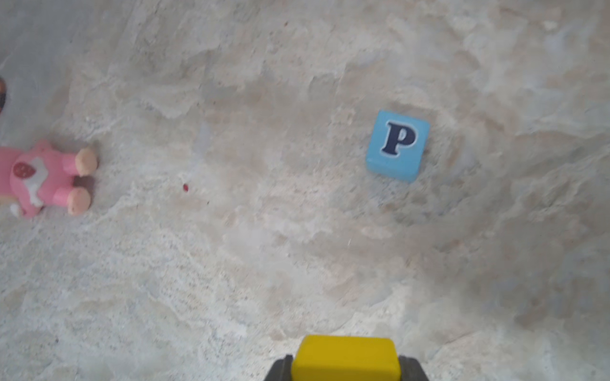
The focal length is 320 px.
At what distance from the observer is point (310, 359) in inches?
3.24

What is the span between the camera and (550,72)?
17.2cm

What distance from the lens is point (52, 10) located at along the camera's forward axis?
27.7 cm

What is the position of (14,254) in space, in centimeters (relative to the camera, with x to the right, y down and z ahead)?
(-19.5, 4.1, 24.8)

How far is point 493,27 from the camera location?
0.185m

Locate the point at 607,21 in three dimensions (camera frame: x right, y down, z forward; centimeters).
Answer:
(18.0, -9.4, 16.7)

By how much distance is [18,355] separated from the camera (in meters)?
0.233

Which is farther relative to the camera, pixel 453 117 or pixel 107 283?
pixel 107 283

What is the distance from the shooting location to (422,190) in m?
0.182

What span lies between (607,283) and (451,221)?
84mm

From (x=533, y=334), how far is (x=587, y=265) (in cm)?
4.5

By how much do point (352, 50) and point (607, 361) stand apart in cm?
21.5

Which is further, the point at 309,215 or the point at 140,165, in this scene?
the point at 140,165

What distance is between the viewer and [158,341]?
0.689ft

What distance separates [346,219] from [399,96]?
7.9cm

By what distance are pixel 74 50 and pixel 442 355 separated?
32.0cm

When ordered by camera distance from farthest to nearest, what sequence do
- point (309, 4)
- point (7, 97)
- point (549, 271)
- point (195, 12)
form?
1. point (7, 97)
2. point (195, 12)
3. point (309, 4)
4. point (549, 271)

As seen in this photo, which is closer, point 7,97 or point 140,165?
point 140,165

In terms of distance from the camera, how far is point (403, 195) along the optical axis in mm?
185

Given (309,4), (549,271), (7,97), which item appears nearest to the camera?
(549,271)

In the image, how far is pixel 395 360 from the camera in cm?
8.2

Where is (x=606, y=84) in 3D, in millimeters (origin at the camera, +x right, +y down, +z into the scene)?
(174, -57, 163)

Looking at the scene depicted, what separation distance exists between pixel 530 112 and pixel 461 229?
0.076 meters
